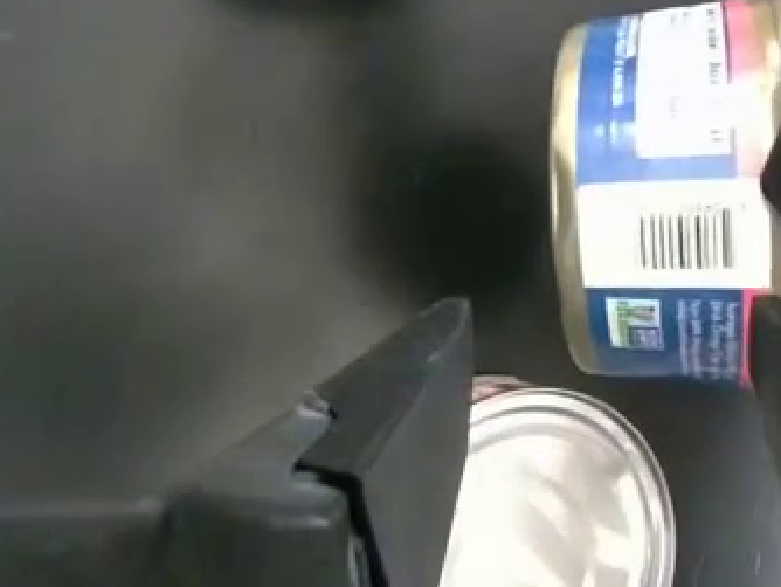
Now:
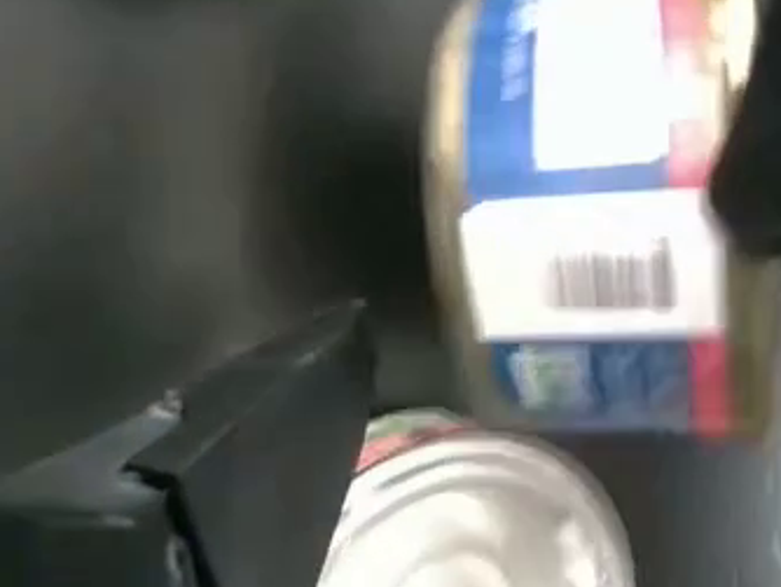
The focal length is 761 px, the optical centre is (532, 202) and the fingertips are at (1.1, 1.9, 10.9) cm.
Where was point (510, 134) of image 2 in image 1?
[617, 133]
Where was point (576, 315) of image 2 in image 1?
[657, 272]
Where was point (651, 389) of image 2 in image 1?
[708, 335]
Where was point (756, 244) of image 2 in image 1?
out of view
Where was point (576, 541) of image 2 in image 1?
[625, 481]
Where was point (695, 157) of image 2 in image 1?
[754, 155]
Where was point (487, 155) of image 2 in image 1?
[599, 148]
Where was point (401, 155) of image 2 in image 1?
[496, 163]
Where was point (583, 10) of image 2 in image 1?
[671, 43]
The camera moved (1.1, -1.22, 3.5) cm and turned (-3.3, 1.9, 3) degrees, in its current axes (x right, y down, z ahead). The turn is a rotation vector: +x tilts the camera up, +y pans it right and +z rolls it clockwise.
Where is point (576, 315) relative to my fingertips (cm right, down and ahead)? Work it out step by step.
Same point in image 1: (657, 272)
Lens distortion: small
Without the rotation = (657, 272) rotated by (3.3, -1.9, -3) degrees = (633, 222)
Parallax in y = 222 - 315 = -93 px
Pixels from centre = 222 - 202 = 20 px
Depth = (focal length * move down - pixels from centre * move ahead) / parallax = (761 * (-1.22) - 20 * 3.5) / (-93) = (-928.42 - 70) / (-93) = -998.42 / (-93) = 10.7 cm
Right of the camera = (x - centre x) * depth / focal length = (576 - 532) * 10.7 / 761 = 0.6 cm
Down from the camera = (y - centre y) * depth / focal length = (315 - 202) * 10.7 / 761 = 1.6 cm
Offset = (right, down, depth) - fingertips = (0.6, 1.6, 10.7) - (1.1, 1.9, 10.9) = (-0.5, -0.3, -0.2) cm
Between the fingers? yes
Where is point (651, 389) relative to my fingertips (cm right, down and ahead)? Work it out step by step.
Same point in image 1: (708, 335)
Lens distortion: small
Without the rotation = (708, 335) rotated by (3.3, -1.9, -3) degrees = (686, 281)
Parallax in y = 281 - 389 = -108 px
Pixels from centre = 281 - 202 = 79 px
Depth = (focal length * move down - pixels from centre * move ahead) / parallax = (761 * (-1.22) - 79 * 3.5) / (-108) = (-928.42 - 276.5) / (-108) = -1204.92 / (-108) = 11.2 cm
Right of the camera = (x - centre x) * depth / focal length = (651 - 532) * 11.2 / 761 = 1.8 cm
Down from the camera = (y - centre y) * depth / focal length = (389 - 202) * 11.2 / 761 = 2.8 cm
Offset = (right, down, depth) - fingertips = (1.8, 2.8, 11.2) - (1.1, 1.9, 10.9) = (0.7, 0.9, 0.3) cm
Between the fingers? yes
